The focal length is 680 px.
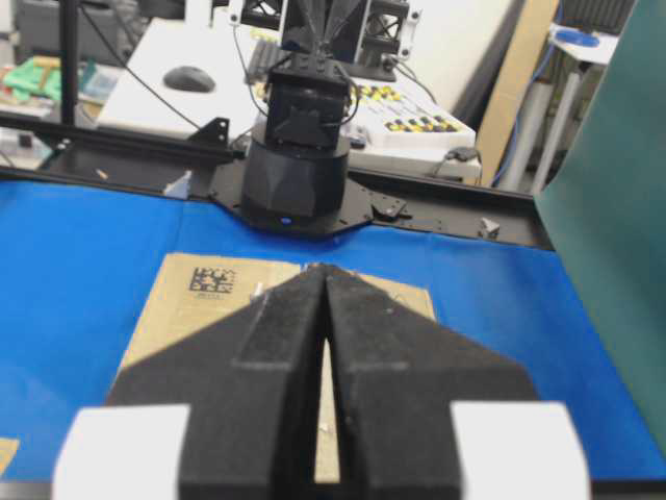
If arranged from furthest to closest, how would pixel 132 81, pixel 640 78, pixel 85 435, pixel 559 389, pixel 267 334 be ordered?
pixel 132 81 → pixel 640 78 → pixel 559 389 → pixel 267 334 → pixel 85 435

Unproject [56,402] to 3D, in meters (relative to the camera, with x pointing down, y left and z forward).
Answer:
(0.107, 0.202, 0.501)

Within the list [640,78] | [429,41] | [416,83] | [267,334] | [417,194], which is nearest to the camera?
[267,334]

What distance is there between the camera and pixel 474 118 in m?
2.932

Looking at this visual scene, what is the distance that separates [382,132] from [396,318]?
1.137 metres

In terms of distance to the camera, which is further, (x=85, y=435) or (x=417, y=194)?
(x=417, y=194)

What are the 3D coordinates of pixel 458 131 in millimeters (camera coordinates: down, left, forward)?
(-240, -246, 1279)

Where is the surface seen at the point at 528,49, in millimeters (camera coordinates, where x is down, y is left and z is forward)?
(-837, -798, 2702)

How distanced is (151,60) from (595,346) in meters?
1.032

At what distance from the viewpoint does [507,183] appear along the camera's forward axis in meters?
2.973

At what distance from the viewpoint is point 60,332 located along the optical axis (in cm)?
57.0

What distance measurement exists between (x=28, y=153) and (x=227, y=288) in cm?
61.5

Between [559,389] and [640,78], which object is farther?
[640,78]

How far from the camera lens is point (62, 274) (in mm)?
642

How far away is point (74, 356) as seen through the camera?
1.796ft

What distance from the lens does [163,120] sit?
107.0 cm

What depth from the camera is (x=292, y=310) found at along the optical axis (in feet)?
0.342

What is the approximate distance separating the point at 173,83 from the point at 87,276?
2.256ft

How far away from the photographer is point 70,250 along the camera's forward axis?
2.228 feet

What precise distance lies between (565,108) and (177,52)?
1720 mm

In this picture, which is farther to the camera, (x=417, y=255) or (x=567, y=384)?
(x=417, y=255)

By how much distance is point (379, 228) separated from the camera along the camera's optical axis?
2.760 ft

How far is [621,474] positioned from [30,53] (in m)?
3.135
